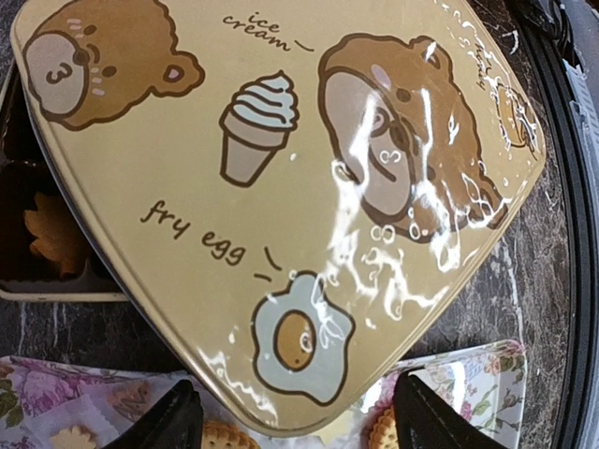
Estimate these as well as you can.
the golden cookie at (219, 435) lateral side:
Left.
